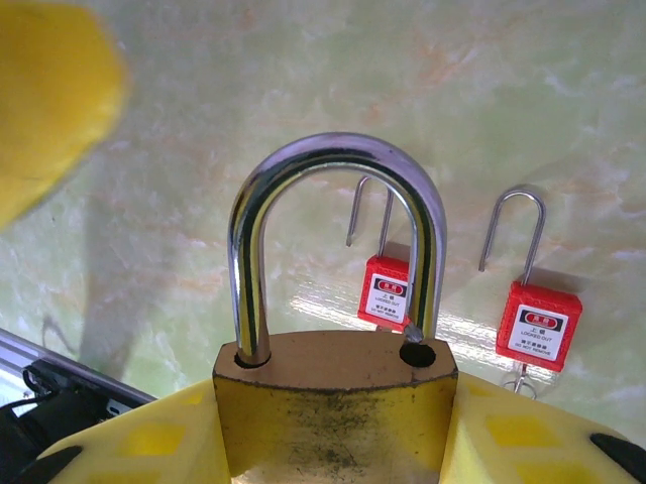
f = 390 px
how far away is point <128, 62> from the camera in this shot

~34.7cm

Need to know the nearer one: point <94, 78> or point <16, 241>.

point <94, 78>

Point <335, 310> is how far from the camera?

~31.5cm

